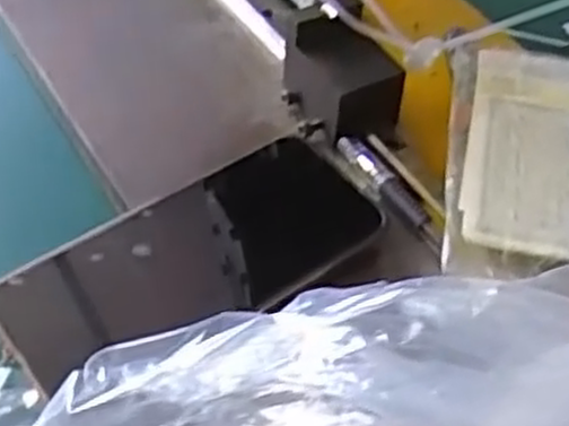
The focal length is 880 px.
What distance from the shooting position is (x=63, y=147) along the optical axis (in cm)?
53.7

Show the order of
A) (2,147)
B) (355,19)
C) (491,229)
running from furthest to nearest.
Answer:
(2,147)
(355,19)
(491,229)

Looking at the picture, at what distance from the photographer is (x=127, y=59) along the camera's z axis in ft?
1.591

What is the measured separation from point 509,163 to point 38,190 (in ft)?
0.933

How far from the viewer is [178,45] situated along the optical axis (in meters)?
0.489

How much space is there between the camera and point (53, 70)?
485 millimetres

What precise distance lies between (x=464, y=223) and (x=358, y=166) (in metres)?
0.074

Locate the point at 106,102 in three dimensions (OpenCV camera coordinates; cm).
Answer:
(-9.4, -5.9, 47.3)

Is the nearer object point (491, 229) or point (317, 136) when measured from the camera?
point (491, 229)

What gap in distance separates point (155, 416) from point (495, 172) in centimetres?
18.2

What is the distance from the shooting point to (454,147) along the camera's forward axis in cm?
40.6

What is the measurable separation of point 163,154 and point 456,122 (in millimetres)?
147

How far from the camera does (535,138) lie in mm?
410

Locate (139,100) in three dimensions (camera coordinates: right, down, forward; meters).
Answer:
(-0.077, -0.060, 0.472)

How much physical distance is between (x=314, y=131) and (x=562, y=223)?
0.434ft

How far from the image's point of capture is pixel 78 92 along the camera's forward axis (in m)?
0.478

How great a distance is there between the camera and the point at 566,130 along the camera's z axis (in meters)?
0.412

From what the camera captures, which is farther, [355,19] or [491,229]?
[355,19]

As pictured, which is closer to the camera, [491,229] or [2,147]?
[491,229]

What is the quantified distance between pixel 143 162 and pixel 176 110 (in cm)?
3.8

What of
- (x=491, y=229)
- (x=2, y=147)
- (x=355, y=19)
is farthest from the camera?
(x=2, y=147)

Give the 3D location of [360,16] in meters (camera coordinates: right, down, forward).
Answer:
(0.039, -0.100, 0.443)

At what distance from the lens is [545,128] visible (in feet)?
1.360
